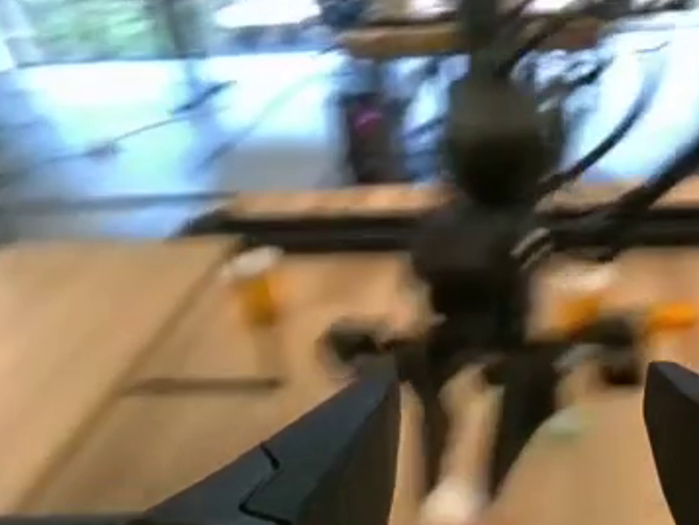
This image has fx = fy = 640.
[request] Estimate the distance between the camera and the surface at (x=302, y=220).
[reply] 0.820 m
[request] From the camera's point of view, is the surface at (x=559, y=247) or the surface at (x=120, y=302) farther away?
[reply] the surface at (x=559, y=247)
[request] Pick the nearer of the surface at (x=682, y=224) and the surface at (x=343, y=116).
[reply] the surface at (x=682, y=224)
